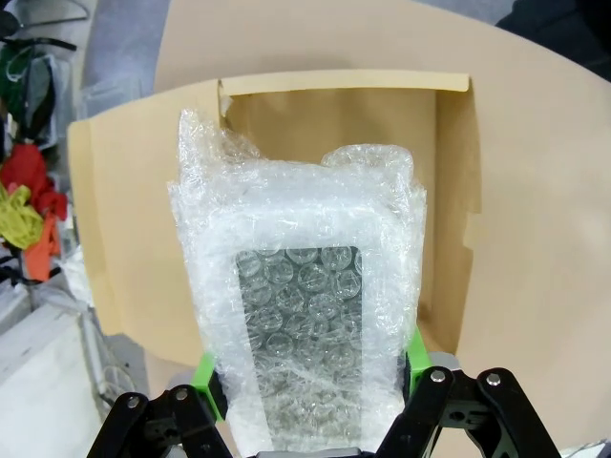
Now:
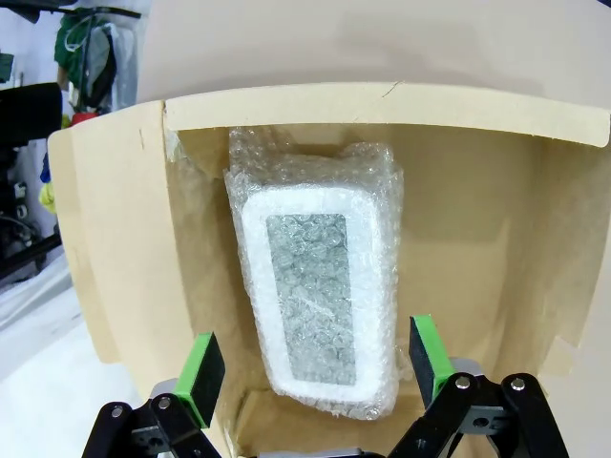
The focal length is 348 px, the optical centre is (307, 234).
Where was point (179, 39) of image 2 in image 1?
[189, 51]
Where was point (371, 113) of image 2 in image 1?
[347, 83]
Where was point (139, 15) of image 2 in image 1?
[75, 47]
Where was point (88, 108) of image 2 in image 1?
[26, 140]
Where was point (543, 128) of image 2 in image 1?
[432, 85]
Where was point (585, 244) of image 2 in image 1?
[469, 150]
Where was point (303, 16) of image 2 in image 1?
[282, 39]
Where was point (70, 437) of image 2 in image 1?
out of view
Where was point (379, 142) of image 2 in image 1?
[334, 117]
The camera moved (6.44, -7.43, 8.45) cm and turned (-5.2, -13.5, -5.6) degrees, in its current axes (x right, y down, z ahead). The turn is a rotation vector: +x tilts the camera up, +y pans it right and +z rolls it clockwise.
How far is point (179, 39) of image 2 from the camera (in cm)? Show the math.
Match in image 1: (189, 51)
Lens distortion: too large to triangulate
Depth ≈ 20.9 cm
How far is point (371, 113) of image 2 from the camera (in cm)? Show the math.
Match in image 1: (347, 83)
Lens distortion: too large to triangulate
Depth ≈ 10.9 cm
